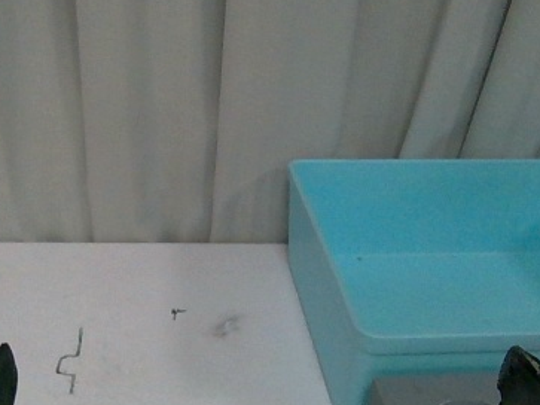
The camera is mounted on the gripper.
Find the distance between the spot at pixel (262, 48) and the camera. (in millimeters) A rough figure will do. Write numbers in words. -> four hundred eighty-two millimetres
Which one is more distant from the lens: the spot at pixel (362, 353) or the spot at pixel (49, 88)? -> the spot at pixel (49, 88)
More than 400 millimetres between the camera and the spot at pixel (290, 253)? -> yes
Calculate the distance from the spot at pixel (49, 88) to the spot at pixel (262, 48). (in millimeters) A rough figure will do. Write numbers in words. -> one hundred eighty-one millimetres
Depth of the spot at pixel (52, 8) from the viewer, in millimeters? A rough figure will do. Write numbers in words. -> four hundred fifty-three millimetres
